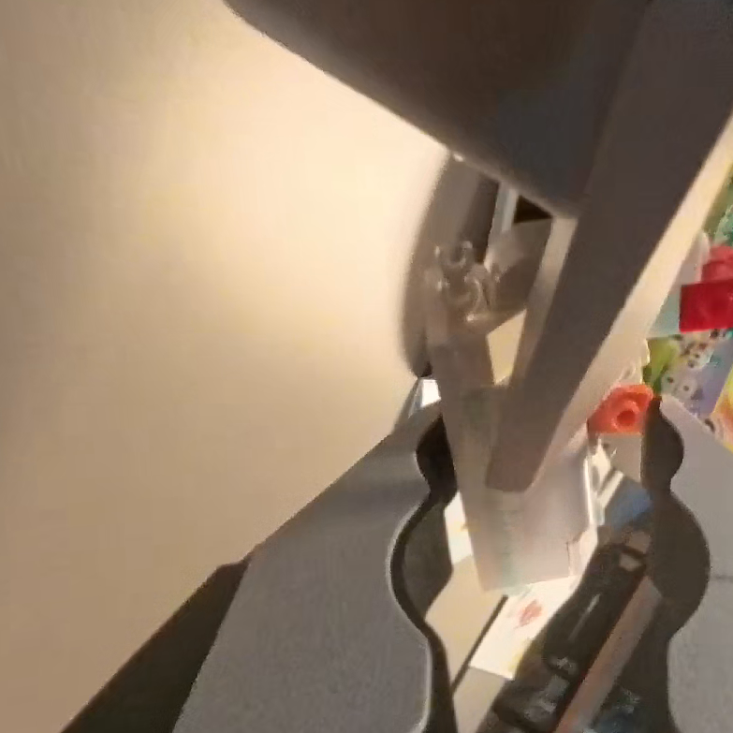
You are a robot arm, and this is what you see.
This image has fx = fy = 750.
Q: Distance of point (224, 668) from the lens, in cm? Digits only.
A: 8.2
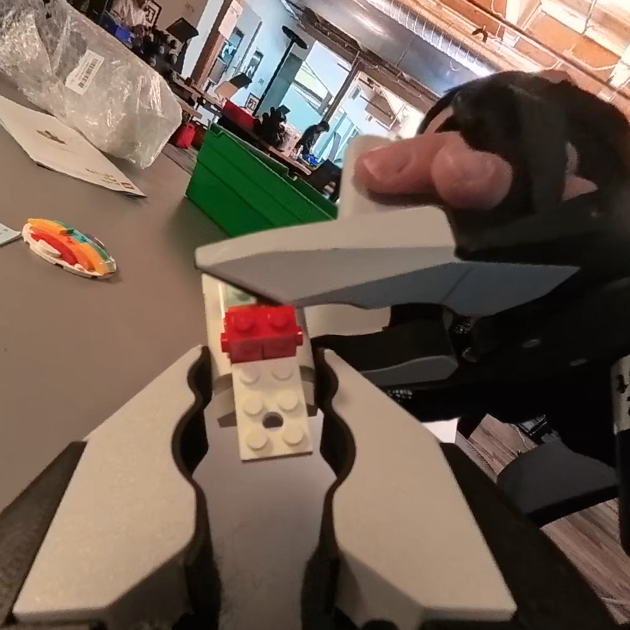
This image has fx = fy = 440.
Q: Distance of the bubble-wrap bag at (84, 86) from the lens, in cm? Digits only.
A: 55.1
